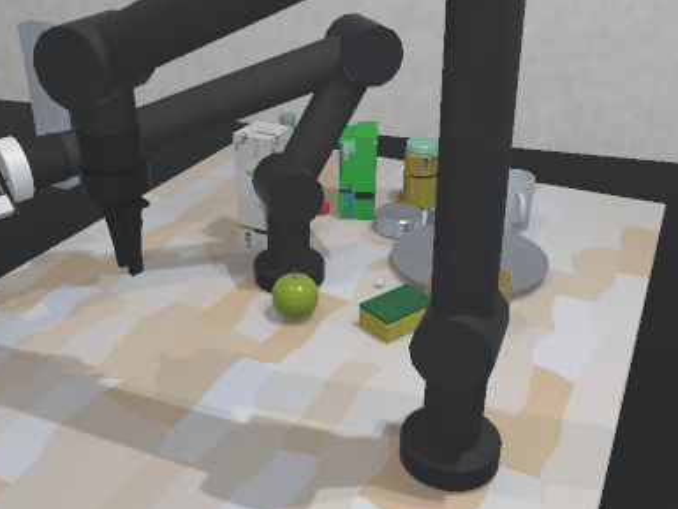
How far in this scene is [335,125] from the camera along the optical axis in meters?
1.08

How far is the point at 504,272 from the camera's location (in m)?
1.08

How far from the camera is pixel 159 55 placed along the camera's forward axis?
72.1cm

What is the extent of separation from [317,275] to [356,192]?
26.0 cm

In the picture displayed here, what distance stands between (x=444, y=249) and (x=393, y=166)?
94.2 centimetres

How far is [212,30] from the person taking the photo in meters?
0.69

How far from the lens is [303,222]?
3.673 feet

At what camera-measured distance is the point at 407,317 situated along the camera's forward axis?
3.474 ft

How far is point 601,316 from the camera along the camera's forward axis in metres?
1.12

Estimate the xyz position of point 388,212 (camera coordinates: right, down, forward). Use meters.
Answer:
(0.086, -0.074, 1.349)

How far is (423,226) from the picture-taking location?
133.9cm

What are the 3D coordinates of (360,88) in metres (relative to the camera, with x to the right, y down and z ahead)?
(0.030, -0.231, 1.074)

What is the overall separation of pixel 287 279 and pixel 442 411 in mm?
363

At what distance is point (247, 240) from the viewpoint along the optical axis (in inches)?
50.98

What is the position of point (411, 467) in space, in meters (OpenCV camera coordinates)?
(0.077, 0.227, 0.824)
